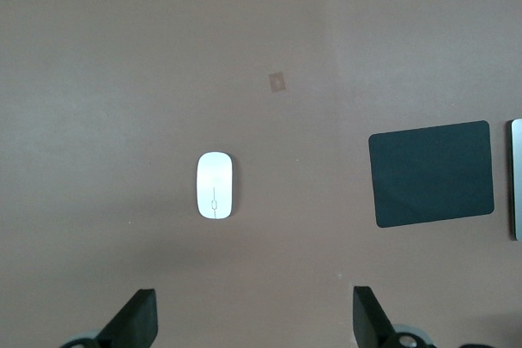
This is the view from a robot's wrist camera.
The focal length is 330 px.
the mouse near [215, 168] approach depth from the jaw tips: 39.3 centimeters
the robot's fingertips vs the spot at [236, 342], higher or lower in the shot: higher
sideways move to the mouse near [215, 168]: left 9.4 centimeters
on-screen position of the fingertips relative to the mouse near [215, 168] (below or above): below
